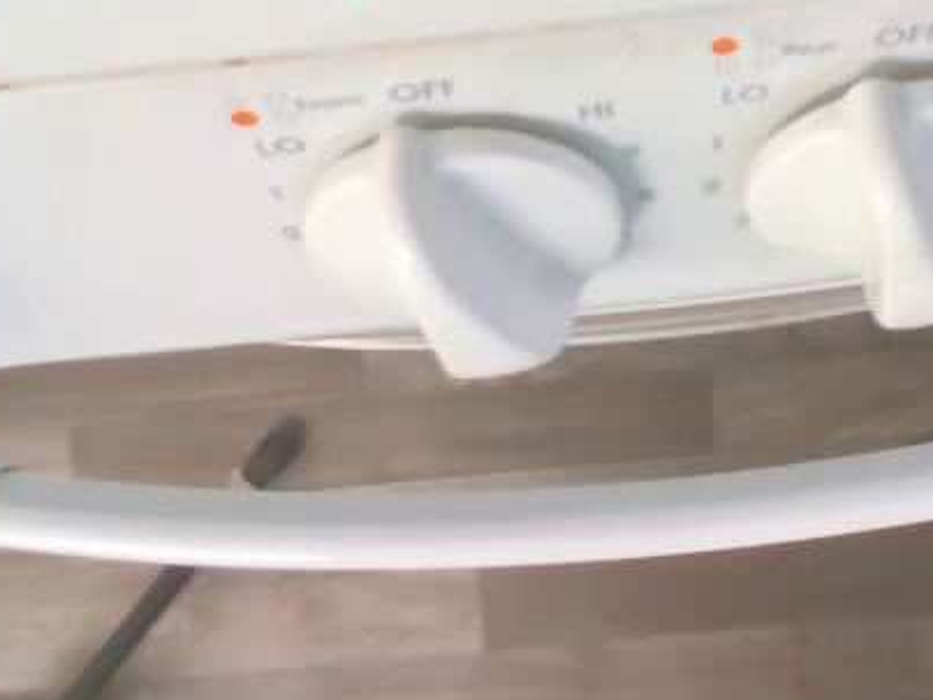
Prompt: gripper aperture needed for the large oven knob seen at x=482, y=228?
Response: Probably around 3.2 cm.

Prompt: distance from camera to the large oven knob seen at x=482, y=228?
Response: It's roughly 20.9 cm from the lens.

